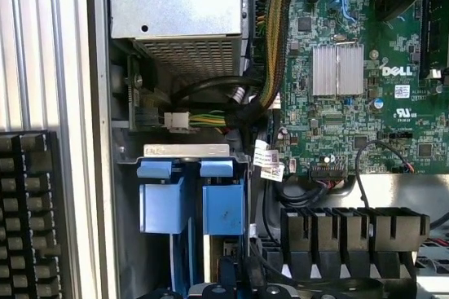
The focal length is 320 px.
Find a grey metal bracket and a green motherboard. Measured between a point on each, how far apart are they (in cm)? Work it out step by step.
Grey metal bracket: at (187, 150), depth: about 16.7 cm
Green motherboard: at (377, 75), depth: about 28.8 cm
Gap across the image: about 17.8 cm
Depth gap = 28.8 - 16.7 = 12.1 cm
Straight-line distance = sqrt(gap across the image^2 + depth gap^2) = sqrt(17.8^2 + 12.1^2) = 21.5 cm
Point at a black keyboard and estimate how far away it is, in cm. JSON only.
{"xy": [7, 237], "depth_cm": 31.3}
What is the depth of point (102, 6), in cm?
15.0
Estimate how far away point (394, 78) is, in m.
0.288
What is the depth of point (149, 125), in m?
0.185
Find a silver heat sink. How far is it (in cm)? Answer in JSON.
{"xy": [338, 68], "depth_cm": 28.2}
